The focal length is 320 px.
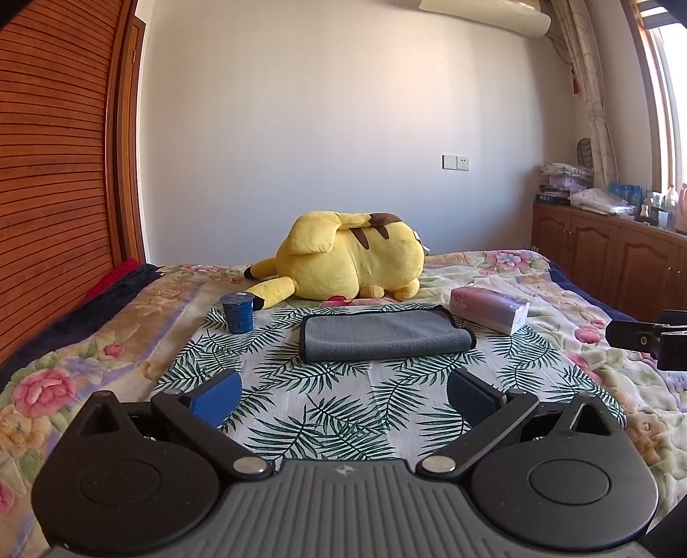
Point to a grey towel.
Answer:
(381,337)

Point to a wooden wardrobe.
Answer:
[56,171]

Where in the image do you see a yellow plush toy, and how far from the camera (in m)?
(348, 266), 0.766 m

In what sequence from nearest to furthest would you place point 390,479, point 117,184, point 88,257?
point 390,479, point 88,257, point 117,184

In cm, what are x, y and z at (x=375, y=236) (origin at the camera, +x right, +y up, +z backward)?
(7.2, 15.2, -78.7)

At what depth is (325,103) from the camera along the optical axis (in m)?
1.503

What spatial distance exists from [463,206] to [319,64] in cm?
116.9

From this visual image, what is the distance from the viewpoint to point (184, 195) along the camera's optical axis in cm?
160.9

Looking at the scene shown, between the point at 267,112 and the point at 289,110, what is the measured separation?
123 millimetres

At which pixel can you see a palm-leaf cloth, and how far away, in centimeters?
(326,412), 37.0 centimeters

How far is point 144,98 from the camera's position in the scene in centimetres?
136.1

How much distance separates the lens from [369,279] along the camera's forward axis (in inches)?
31.04

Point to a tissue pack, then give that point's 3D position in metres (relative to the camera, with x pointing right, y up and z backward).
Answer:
(490,309), at (0.275, -0.023, -0.573)

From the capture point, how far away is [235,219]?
5.542 ft

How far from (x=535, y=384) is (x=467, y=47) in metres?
1.976

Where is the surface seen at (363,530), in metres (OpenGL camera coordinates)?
(0.003, -0.039, -0.043)

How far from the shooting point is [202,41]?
4.192ft

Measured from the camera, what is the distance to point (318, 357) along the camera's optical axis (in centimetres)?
47.4

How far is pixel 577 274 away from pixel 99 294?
200.6 centimetres

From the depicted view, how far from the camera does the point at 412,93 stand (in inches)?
59.30

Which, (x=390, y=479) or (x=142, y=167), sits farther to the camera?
(x=142, y=167)

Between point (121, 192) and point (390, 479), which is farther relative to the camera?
point (121, 192)

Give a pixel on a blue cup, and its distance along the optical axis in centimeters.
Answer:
(237,312), 55.4 centimeters
